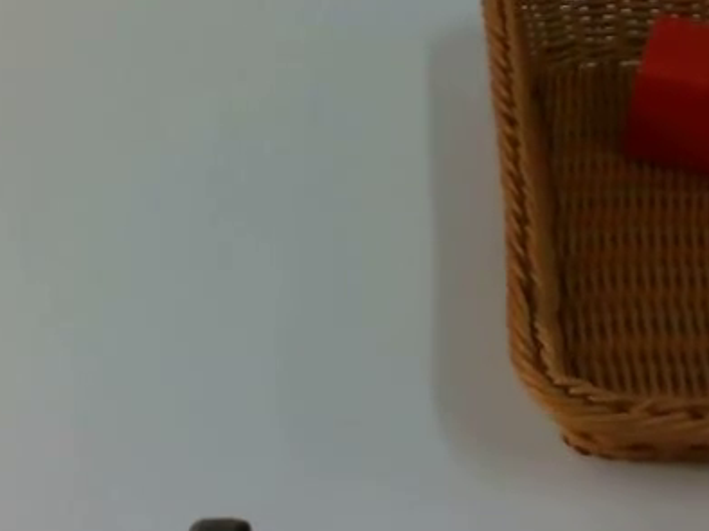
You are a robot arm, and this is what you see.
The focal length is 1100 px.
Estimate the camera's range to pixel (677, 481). 45.5 centimeters.
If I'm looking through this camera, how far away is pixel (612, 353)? 47.7 centimeters.
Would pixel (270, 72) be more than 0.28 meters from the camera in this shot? Yes.
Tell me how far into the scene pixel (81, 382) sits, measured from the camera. 48.6 centimeters.
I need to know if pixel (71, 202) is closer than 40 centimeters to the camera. No.
